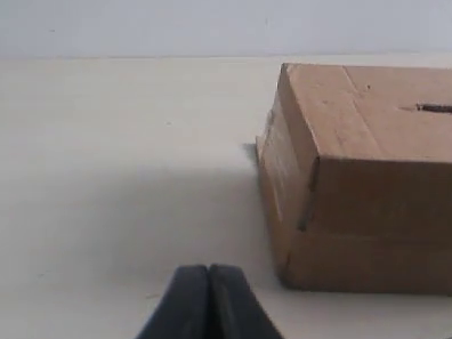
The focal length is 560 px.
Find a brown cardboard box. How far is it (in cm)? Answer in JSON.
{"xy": [411, 179], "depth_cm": 32.4}
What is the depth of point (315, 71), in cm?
41.7
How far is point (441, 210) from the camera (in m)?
0.336
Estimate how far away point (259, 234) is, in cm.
42.3
